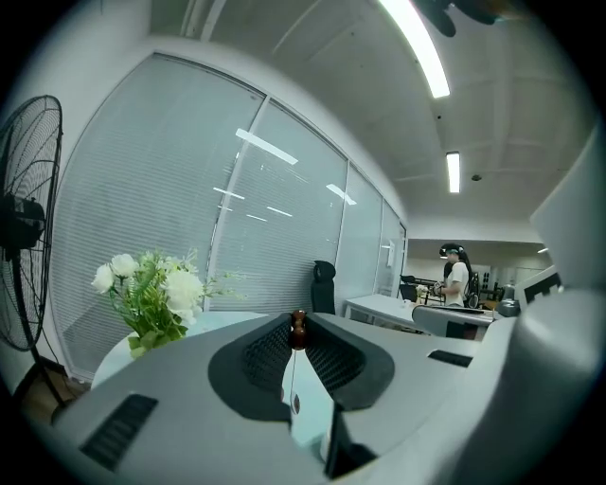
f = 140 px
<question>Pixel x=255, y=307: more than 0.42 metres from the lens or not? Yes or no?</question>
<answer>yes</answer>
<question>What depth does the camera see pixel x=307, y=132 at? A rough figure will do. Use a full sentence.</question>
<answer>Along the camera's viewing axis, pixel x=307, y=132 is 1.1 metres out.</answer>
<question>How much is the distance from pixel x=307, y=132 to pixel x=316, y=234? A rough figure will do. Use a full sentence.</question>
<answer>The real-world distance between pixel x=307, y=132 and pixel x=316, y=234 is approximately 1.0 metres.</answer>
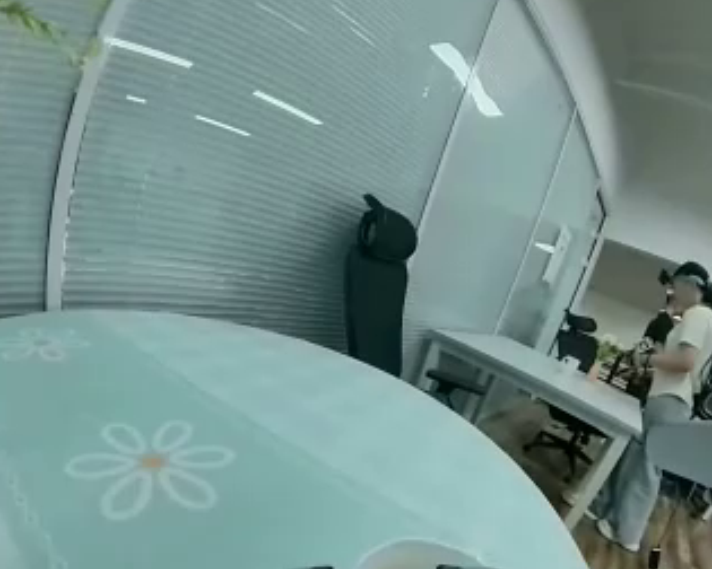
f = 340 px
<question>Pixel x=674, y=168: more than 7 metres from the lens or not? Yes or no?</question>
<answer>no</answer>
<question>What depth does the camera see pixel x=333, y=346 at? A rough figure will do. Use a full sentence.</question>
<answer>Along the camera's viewing axis, pixel x=333, y=346 is 1.2 metres out.</answer>
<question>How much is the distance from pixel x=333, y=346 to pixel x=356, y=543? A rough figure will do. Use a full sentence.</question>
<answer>The real-world distance between pixel x=333, y=346 and pixel x=356, y=543 is approximately 1.0 metres.</answer>
